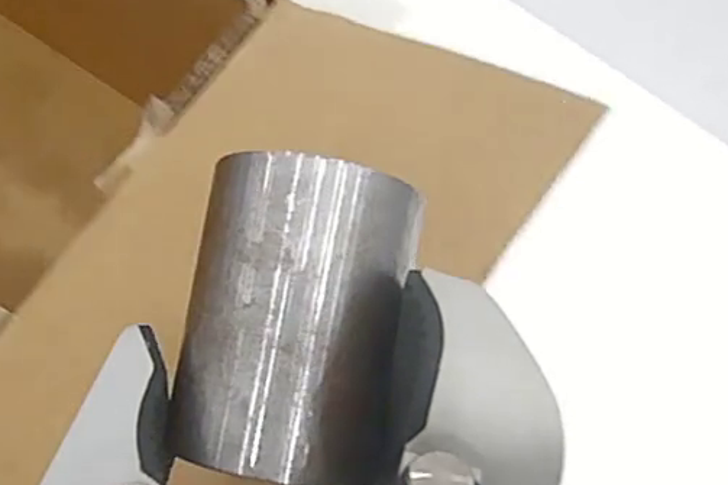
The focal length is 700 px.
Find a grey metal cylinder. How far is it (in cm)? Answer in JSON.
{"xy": [307, 243], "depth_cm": 10.6}
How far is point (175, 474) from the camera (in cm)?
17.5
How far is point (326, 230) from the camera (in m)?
0.106
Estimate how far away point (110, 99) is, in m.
0.405
